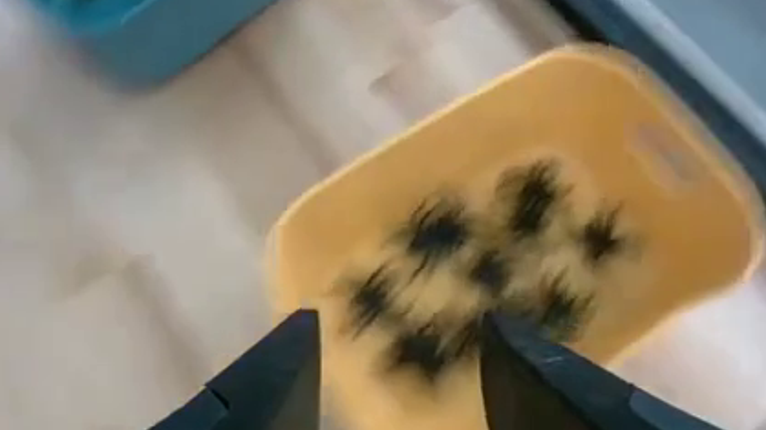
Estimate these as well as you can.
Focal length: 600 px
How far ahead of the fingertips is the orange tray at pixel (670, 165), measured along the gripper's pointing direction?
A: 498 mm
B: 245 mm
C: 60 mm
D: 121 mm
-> D: 121 mm
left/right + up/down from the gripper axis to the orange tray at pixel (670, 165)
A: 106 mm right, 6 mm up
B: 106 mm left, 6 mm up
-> A: 106 mm right, 6 mm up
